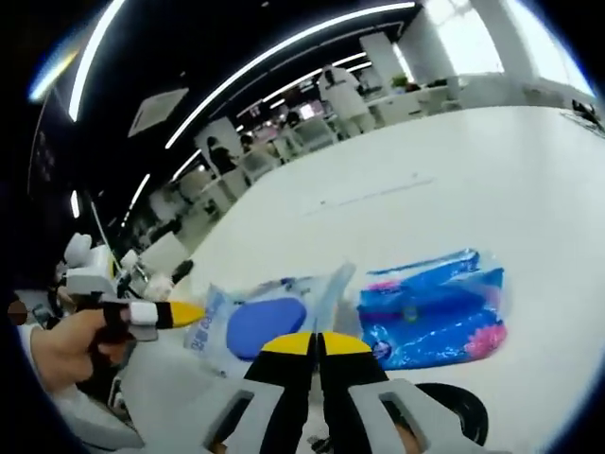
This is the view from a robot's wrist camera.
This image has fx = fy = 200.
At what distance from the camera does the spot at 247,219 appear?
0.599m
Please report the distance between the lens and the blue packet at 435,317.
0.134m
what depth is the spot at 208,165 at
4.560m
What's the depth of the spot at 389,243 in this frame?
0.246m
